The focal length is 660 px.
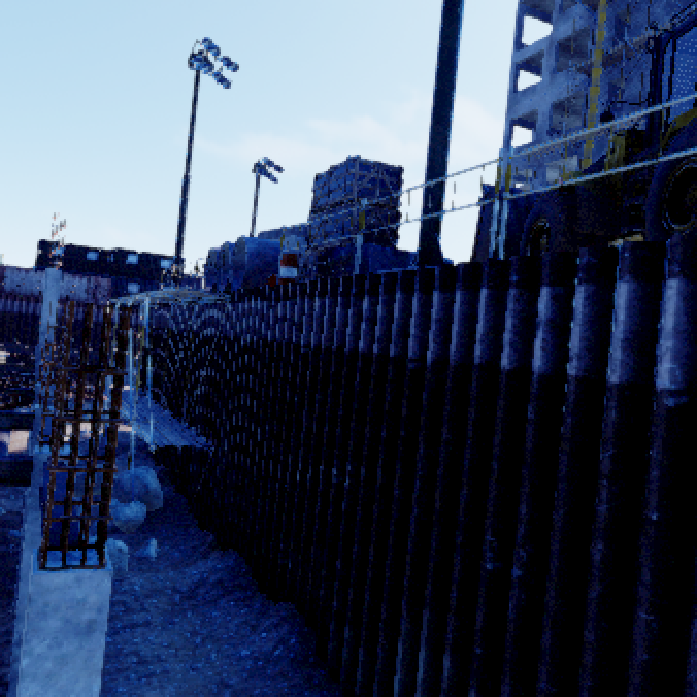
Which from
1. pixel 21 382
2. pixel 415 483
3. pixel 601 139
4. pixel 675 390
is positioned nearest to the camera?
pixel 675 390

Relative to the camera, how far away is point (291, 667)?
34.5 feet

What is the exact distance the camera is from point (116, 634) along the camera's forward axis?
476 inches

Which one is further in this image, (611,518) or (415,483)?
(415,483)

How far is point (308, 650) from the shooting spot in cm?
1078

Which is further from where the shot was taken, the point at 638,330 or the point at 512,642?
the point at 512,642

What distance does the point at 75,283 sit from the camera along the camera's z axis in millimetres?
53254

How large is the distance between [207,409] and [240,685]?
9.52 metres

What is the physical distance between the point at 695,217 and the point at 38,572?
300 inches

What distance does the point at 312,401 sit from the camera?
12.0 metres

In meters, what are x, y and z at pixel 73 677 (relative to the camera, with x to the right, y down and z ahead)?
(-2.23, 2.65, 5.39)

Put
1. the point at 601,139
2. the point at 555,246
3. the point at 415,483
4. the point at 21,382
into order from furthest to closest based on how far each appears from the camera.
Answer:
1. the point at 601,139
2. the point at 21,382
3. the point at 555,246
4. the point at 415,483

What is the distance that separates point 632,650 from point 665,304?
2821mm

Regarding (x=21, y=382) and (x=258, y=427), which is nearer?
(x=258, y=427)

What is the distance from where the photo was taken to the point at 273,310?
47.0 ft

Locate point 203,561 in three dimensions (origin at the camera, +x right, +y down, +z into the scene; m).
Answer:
(-3.27, 4.78, 14.96)

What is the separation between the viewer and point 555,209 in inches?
443

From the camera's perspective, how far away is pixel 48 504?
5317 millimetres

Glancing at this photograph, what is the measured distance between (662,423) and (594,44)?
4064 centimetres

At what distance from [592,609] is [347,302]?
650 cm

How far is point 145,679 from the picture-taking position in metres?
10.5

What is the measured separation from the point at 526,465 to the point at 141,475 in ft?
49.0

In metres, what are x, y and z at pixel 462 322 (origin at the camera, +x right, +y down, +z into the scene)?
(1.39, -0.32, 7.99)
